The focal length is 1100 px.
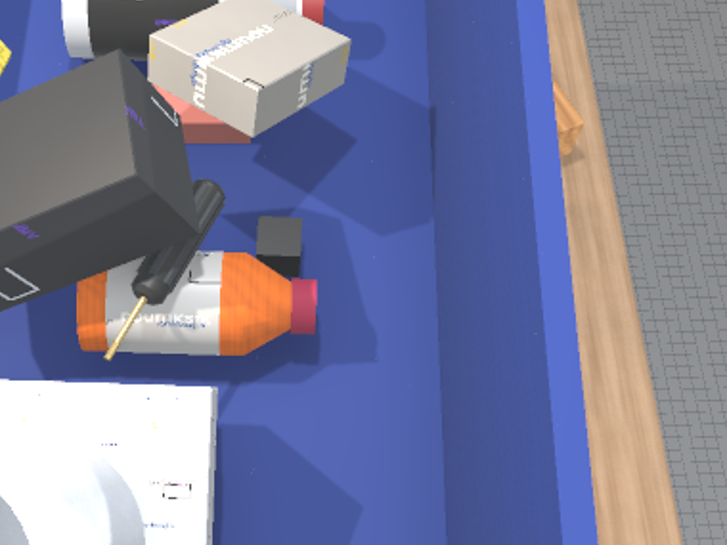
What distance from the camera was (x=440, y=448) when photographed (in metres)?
0.595

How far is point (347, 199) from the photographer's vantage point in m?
0.662

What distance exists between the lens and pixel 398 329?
62.6 cm

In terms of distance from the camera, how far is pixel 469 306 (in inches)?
21.03

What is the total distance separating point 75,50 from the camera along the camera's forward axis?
0.660m

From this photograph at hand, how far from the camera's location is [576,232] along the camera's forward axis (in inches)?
26.37

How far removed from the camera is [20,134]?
0.522 metres

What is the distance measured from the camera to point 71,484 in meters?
0.423
